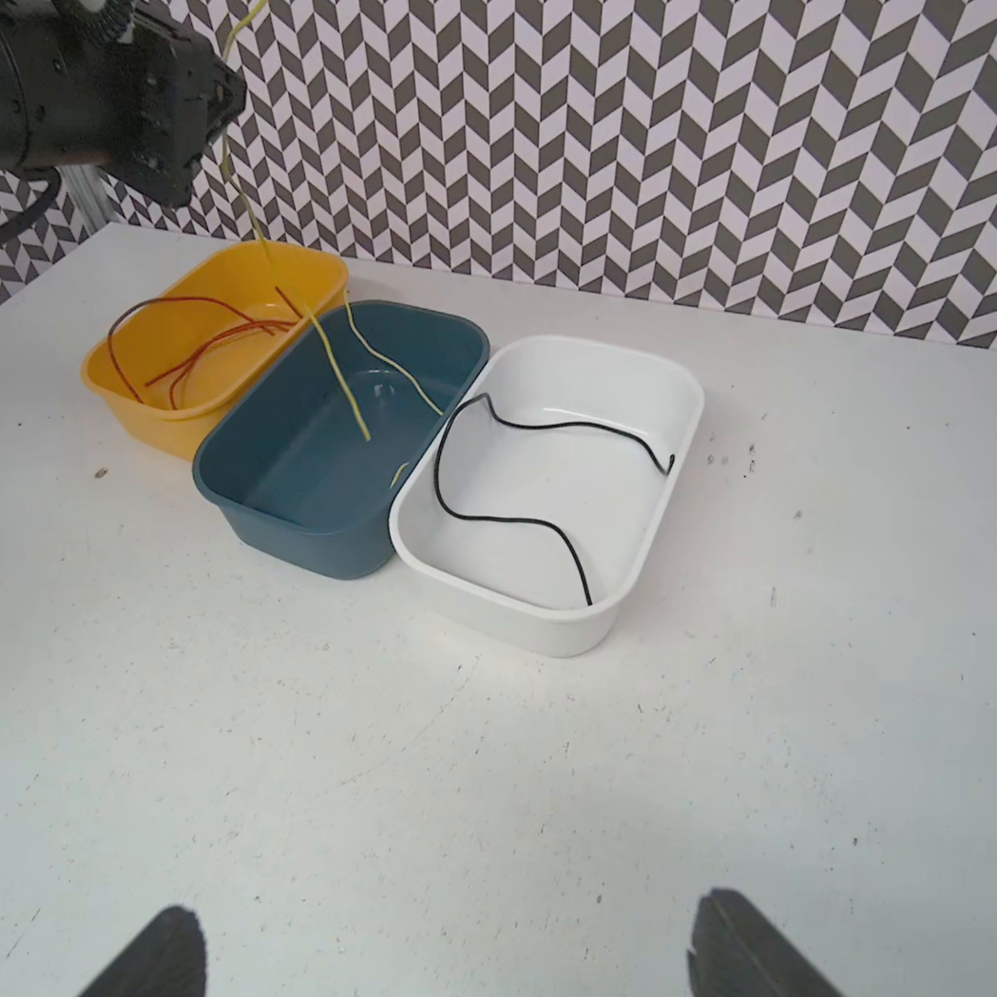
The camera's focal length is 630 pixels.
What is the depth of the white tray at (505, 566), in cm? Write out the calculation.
Real size ≈ 17.2 cm
Edge pixels: (446, 442), (657, 529)
Size in the image = √((657 - 446)² + (529 - 442)²) = 228 px
Depth = focal length · real size / size in the image = 630 · 17.2 / 228 = 47.5 cm
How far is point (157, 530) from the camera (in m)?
0.563
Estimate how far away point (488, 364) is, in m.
0.511
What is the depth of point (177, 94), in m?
0.299
